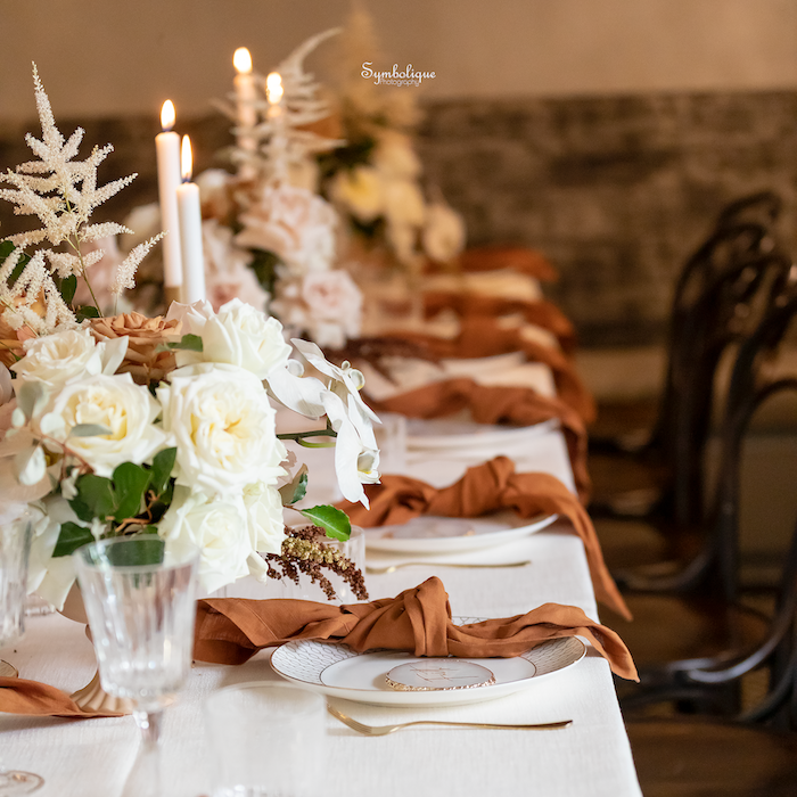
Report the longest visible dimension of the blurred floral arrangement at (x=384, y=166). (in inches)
It comes to about 20.4 in.

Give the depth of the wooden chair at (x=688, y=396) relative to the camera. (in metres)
Depth: 2.563 m.

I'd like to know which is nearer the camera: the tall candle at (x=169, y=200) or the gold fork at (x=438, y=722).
It looks like the gold fork is nearer.

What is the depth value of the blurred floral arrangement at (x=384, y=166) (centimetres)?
308.3 cm.

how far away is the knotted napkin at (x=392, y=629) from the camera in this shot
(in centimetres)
The depth is 131.6 cm.

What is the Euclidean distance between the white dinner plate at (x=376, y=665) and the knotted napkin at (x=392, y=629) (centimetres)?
approx 3.6 cm

